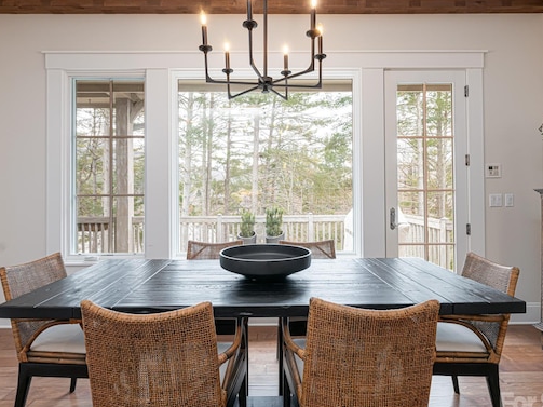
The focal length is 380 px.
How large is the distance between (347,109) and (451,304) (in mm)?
3174

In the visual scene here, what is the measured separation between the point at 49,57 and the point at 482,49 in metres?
4.01

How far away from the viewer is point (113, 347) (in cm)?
123

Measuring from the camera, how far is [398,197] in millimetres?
3601

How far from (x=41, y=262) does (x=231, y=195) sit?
2563mm

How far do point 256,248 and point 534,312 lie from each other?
2.92m

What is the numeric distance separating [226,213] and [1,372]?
2.57 m

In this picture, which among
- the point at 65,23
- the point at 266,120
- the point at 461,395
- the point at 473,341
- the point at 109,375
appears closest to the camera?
the point at 109,375

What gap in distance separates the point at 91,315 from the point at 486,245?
3.47 m

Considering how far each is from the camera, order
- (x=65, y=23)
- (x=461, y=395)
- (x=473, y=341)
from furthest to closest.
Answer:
(x=65, y=23), (x=461, y=395), (x=473, y=341)

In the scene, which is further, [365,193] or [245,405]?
[365,193]

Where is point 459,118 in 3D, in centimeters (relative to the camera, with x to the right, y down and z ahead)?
(176, -80, 358)

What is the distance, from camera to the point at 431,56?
11.6ft

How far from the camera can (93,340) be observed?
1.26 meters

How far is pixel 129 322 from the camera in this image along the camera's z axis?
118 centimetres

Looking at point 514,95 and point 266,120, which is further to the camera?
point 266,120

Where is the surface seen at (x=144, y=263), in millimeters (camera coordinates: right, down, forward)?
(-806, 381, 2411)

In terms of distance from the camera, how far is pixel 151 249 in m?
3.51

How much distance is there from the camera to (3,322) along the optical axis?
11.4 feet

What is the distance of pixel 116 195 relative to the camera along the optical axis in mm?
3673

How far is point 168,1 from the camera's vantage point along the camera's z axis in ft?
11.1

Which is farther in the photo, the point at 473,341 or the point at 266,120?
the point at 266,120

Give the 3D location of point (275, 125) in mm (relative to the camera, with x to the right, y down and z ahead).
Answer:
(49, -901, 4403)
